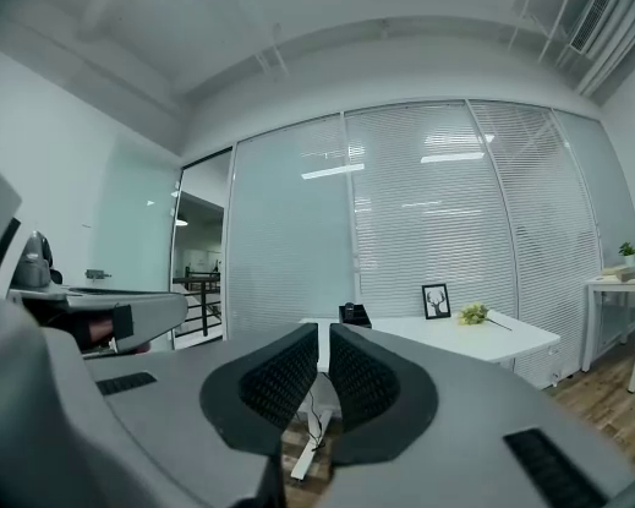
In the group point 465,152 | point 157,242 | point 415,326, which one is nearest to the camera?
point 415,326

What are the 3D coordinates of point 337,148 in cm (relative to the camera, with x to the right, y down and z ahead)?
(15.3, -82.8, 131.6)

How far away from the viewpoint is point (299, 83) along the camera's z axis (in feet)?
4.90

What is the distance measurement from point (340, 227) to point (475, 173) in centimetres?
105.9

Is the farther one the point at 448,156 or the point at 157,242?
the point at 157,242

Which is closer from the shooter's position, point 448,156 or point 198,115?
point 448,156

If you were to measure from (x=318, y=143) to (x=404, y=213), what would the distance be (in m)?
0.89

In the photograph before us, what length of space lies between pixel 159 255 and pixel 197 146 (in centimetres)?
142.0

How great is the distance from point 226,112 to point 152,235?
1742 millimetres

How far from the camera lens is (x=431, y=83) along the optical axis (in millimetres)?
1079

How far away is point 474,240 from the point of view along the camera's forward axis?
98.1 cm

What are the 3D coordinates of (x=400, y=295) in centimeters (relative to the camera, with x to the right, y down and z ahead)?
(52.7, 27.2, 111.3)

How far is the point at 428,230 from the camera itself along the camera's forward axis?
1.08 meters

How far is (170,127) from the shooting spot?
1.89 meters

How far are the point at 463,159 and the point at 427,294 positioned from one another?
0.99 meters

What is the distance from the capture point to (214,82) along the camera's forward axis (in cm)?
180.4

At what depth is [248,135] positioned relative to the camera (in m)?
1.60

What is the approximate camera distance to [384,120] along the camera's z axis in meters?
1.21

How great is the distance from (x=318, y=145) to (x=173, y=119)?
2440 millimetres

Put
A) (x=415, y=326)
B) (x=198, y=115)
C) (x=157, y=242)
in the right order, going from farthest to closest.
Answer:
(x=198, y=115) → (x=157, y=242) → (x=415, y=326)

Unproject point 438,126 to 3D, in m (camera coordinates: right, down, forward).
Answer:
(0.939, -0.967, 1.074)

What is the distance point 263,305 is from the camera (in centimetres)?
140.5

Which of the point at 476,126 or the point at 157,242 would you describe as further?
the point at 157,242
